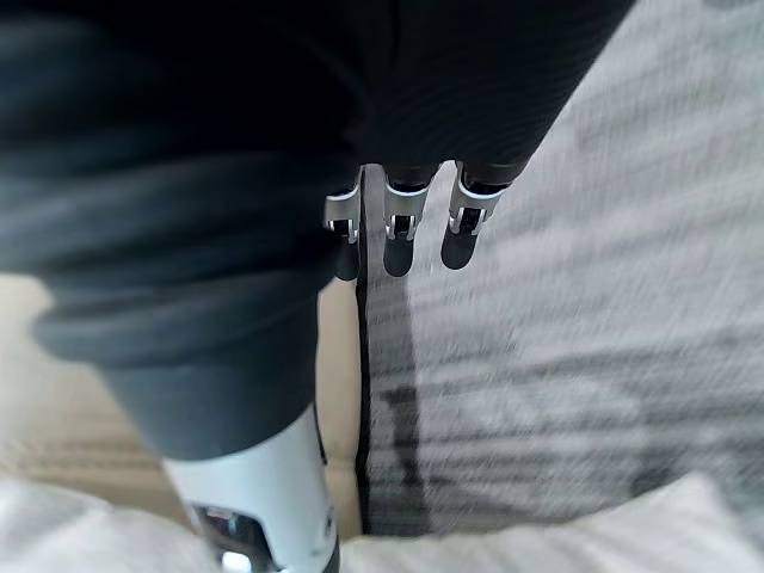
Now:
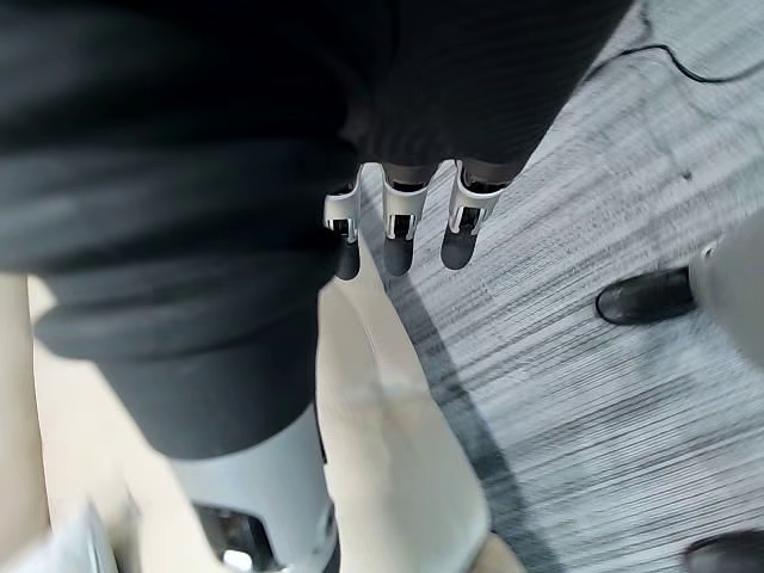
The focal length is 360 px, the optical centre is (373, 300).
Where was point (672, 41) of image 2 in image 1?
out of view
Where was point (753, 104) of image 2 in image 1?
out of view
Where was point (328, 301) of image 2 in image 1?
hidden
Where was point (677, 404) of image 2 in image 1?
out of view
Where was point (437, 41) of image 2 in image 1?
on the gripper
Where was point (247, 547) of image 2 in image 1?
on the gripper
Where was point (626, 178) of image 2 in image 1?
out of view
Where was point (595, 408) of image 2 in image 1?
out of view
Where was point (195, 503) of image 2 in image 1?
on the gripper
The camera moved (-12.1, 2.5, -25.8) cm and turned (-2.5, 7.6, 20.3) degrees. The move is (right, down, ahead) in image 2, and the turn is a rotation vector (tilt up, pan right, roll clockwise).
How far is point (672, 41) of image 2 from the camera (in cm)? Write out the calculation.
Same point in image 1: out of view, so can't triangulate
Estimated depth ~ 49.9 cm
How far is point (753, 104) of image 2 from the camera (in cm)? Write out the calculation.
Same point in image 1: out of view, so can't triangulate
Estimated depth ~ 44.9 cm
